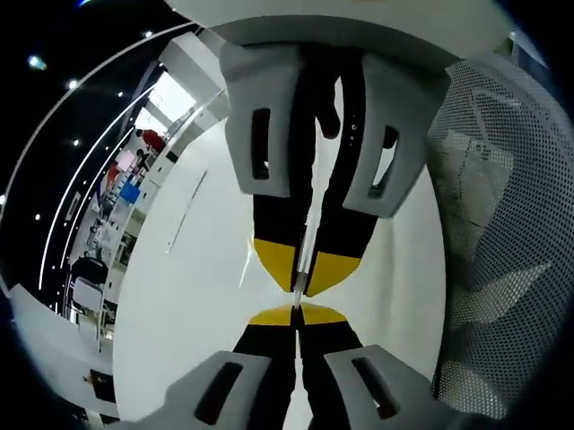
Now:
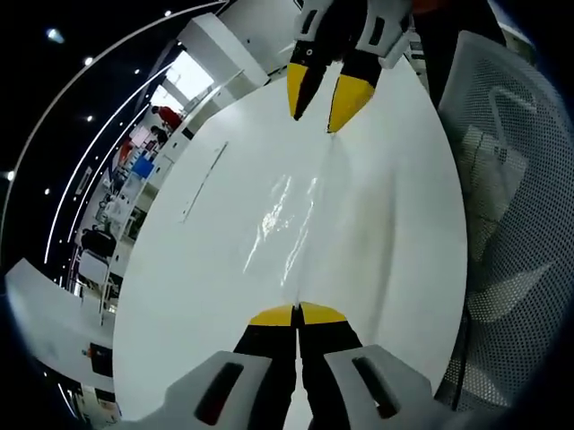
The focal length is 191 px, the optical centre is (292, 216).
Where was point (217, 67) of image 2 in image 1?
[198, 88]
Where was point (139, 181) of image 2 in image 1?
[127, 206]
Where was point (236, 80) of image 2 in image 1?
[217, 100]
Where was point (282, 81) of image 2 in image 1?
hidden
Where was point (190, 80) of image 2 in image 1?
[172, 101]
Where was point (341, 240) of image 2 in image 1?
hidden
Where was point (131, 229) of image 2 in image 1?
[122, 255]
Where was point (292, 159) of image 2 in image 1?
hidden
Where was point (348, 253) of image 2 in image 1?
hidden
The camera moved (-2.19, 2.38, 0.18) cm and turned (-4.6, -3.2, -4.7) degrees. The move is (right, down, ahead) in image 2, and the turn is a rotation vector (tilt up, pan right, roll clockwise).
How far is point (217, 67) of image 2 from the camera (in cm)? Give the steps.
Same point in image 1: (198, 88)
Lens distortion: too large to triangulate
Estimated depth ≈ 321.2 cm
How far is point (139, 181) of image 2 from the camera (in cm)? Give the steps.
Same point in image 1: (127, 206)
Lens distortion: too large to triangulate
Estimated depth ≈ 177.5 cm
